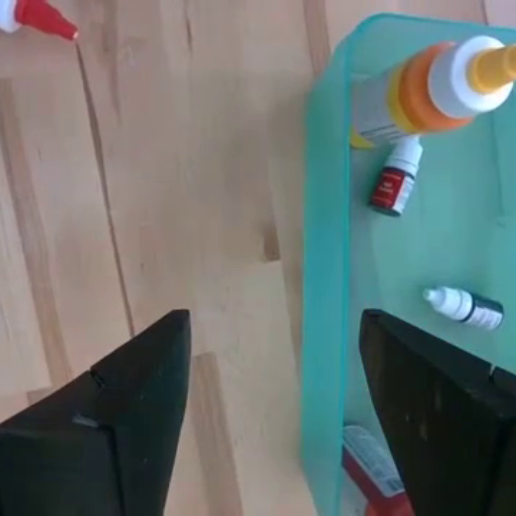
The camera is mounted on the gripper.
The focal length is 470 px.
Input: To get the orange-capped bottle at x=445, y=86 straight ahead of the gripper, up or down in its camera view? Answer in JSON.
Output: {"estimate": "up"}
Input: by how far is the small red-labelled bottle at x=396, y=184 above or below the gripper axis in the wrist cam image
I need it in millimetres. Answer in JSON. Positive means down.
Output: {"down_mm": -4}
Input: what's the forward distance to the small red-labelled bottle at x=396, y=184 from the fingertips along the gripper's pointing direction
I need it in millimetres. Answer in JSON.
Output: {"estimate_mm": 156}
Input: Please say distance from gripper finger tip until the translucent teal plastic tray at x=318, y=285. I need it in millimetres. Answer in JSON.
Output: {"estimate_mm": 155}
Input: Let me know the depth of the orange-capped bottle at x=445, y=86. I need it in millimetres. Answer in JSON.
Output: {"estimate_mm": 171}
